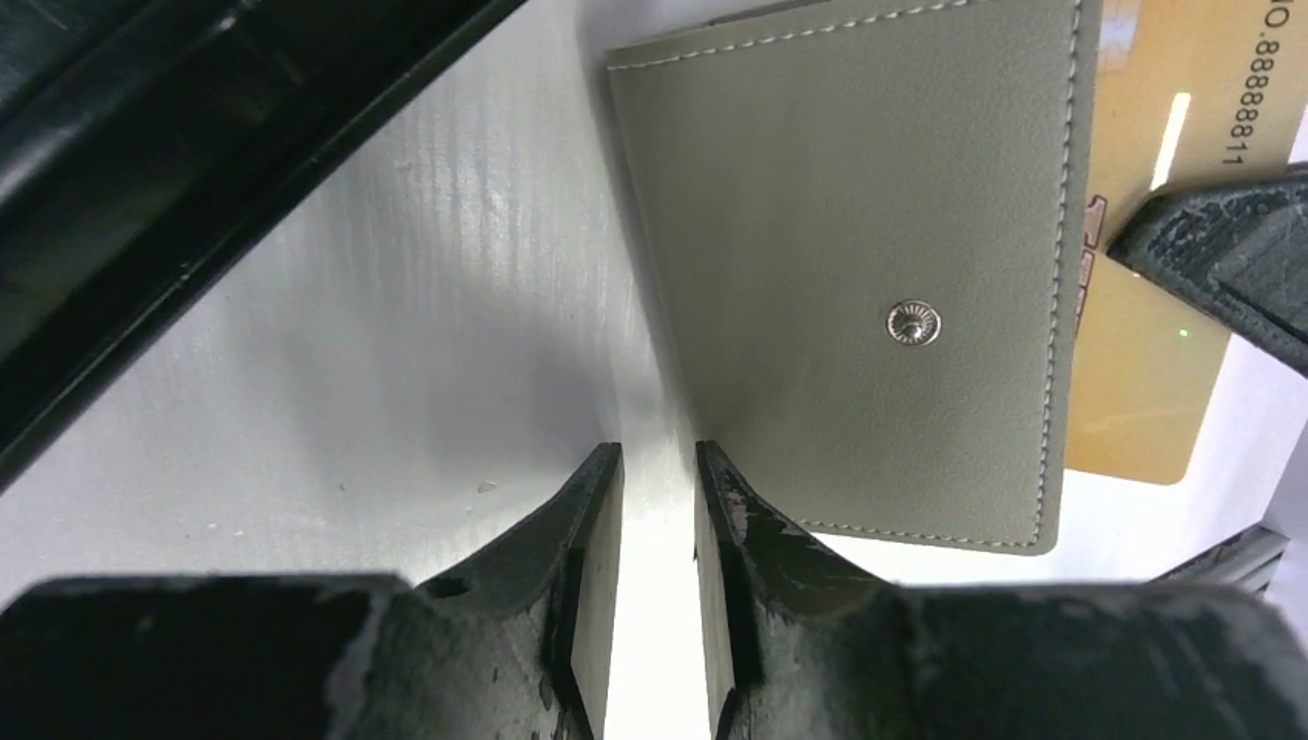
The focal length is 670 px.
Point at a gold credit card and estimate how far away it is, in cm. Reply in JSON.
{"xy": [1200, 85], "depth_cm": 9.8}
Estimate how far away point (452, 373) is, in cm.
12.6
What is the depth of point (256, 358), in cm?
10.8
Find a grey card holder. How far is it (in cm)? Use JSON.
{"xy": [856, 131], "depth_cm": 10.3}
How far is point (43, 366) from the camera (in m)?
0.067
